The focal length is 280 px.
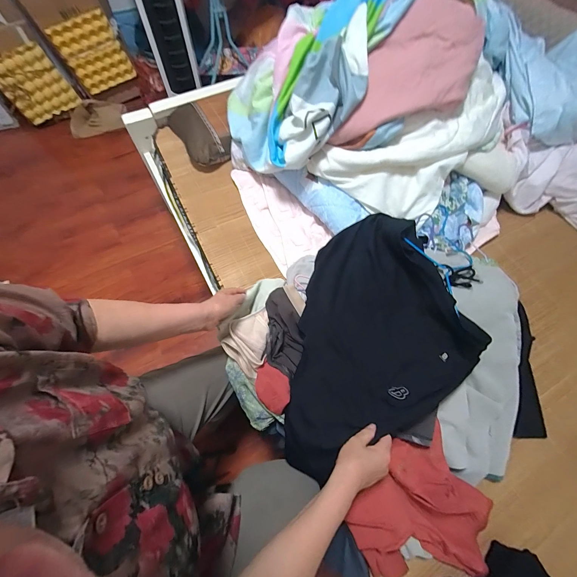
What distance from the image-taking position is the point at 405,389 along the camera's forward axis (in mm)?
531

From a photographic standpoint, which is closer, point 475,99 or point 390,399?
point 390,399

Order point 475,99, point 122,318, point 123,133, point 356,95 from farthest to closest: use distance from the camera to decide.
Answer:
point 123,133, point 475,99, point 356,95, point 122,318

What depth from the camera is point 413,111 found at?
682mm

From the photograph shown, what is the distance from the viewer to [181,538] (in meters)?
0.283

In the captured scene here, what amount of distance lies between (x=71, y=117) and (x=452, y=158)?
2032 mm

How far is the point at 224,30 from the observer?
1594 mm

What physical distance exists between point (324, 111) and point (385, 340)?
1.792ft

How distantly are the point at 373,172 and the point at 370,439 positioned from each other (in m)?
0.639

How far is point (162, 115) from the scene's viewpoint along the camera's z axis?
99.1 centimetres

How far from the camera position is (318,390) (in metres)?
0.573

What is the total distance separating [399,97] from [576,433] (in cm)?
86.3

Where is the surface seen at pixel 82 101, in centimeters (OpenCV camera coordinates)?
(-119.4, -108.2, 161.1)

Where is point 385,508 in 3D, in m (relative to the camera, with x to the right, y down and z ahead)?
(0.167, 0.380, 0.481)

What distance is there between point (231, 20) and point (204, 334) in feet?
6.176

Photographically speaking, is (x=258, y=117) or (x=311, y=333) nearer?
(x=311, y=333)

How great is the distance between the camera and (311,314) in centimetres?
60.9

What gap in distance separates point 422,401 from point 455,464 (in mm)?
187

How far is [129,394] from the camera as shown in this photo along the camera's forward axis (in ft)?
1.121

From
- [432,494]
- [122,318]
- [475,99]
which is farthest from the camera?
[475,99]

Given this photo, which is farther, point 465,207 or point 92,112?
point 92,112

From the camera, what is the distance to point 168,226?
1332mm

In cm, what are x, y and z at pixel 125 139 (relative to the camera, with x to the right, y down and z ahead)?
(-92.7, -84.7, 158.1)
